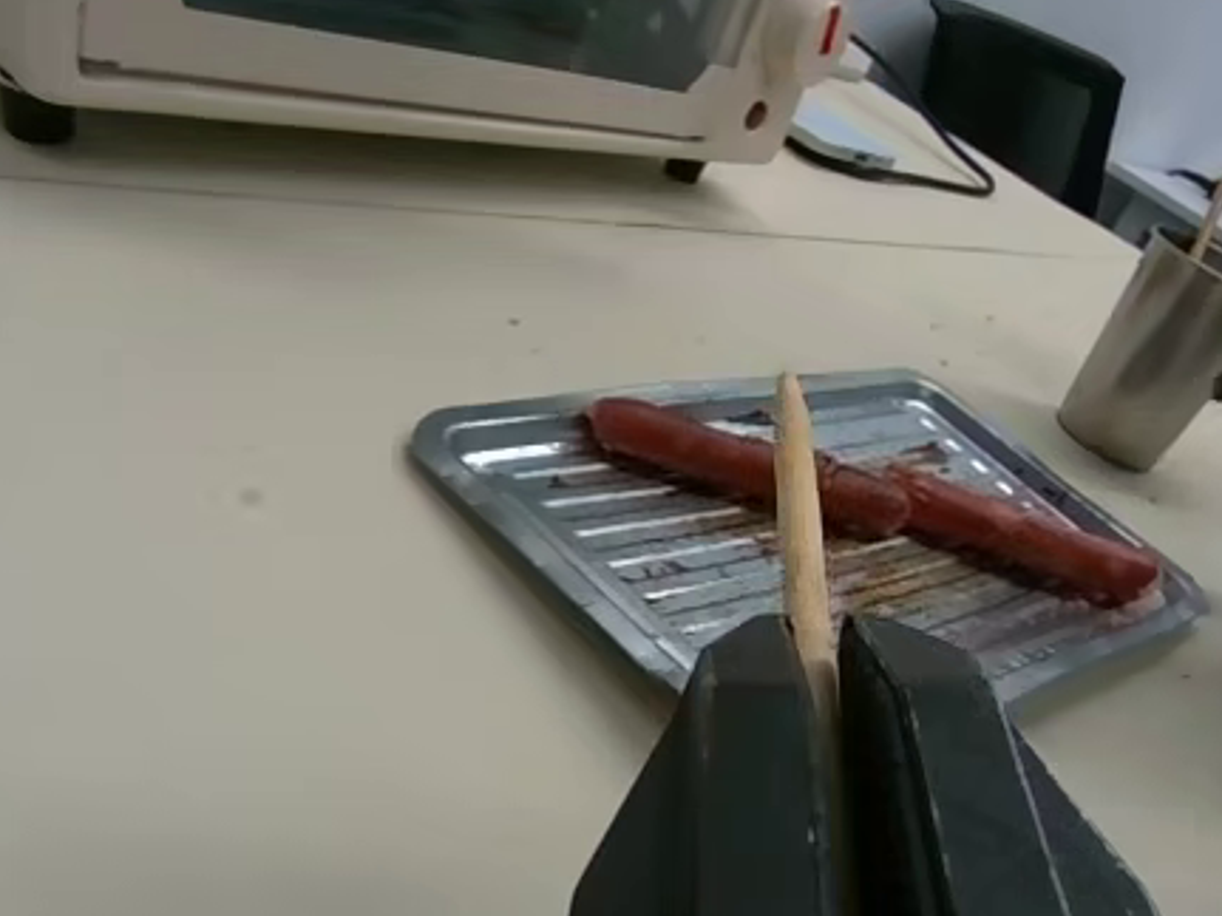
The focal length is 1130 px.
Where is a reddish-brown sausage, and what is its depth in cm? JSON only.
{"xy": [956, 517], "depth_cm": 32.7}
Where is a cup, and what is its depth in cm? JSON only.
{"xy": [1183, 324], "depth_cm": 43.1}
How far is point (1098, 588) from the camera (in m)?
0.34
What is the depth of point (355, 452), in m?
0.25
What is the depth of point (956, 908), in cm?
6.1
